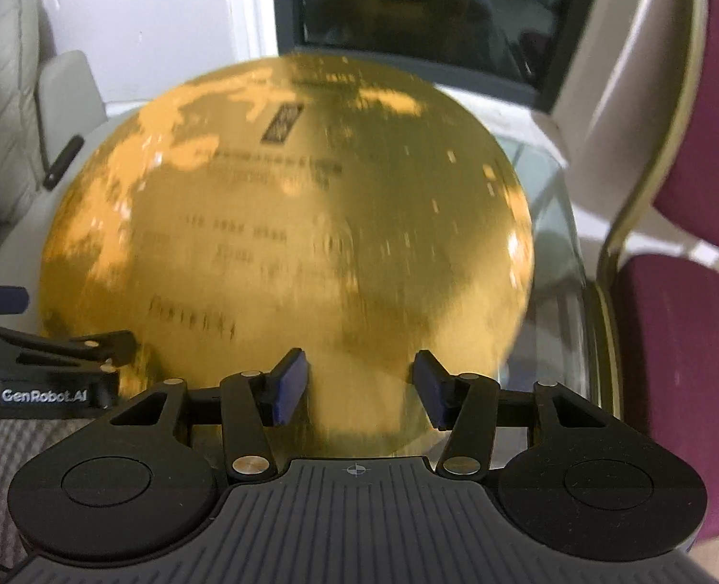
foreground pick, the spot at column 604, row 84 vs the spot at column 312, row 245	The spot at column 312, row 245
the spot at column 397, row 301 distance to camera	182 mm
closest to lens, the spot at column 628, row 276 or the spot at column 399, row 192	The spot at column 399, row 192
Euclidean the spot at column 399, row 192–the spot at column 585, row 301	293 mm
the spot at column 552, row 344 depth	325 mm
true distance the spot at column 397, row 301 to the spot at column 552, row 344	232 mm
